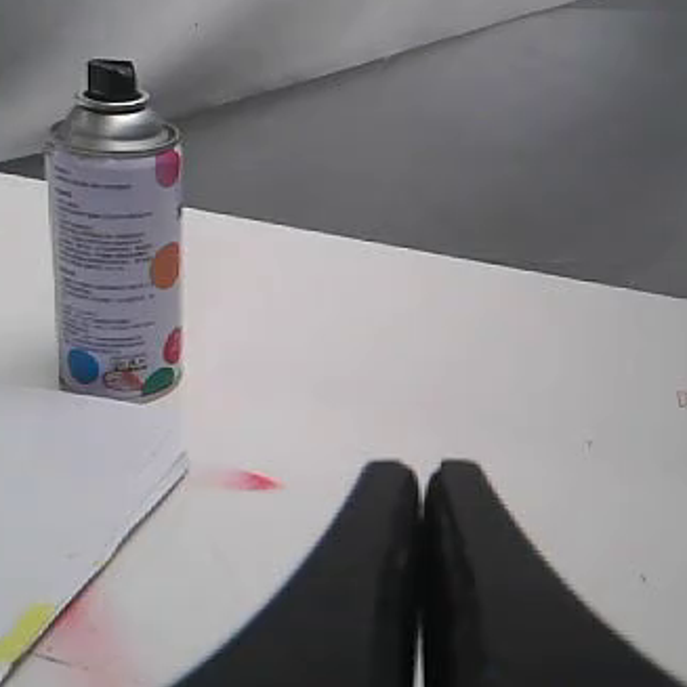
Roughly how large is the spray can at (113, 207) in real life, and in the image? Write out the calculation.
Real size ≈ 16.1 cm
Endpoints: (110, 59), (117, 397)
Size in pixels = √((117 - 110)² + (397 - 59)²) = 338 px
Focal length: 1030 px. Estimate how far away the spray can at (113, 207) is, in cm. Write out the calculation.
Distance = focal length · real size / size in pixels = 1030 · 16.1 / 338 = 49.1 cm
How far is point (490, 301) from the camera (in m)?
0.663
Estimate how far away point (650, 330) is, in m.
0.645
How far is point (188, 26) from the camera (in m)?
0.979
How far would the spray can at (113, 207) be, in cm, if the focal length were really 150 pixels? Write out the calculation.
Distance = focal length · real size / size in pixels = 150 · 16.1 / 338 = 7.1 cm
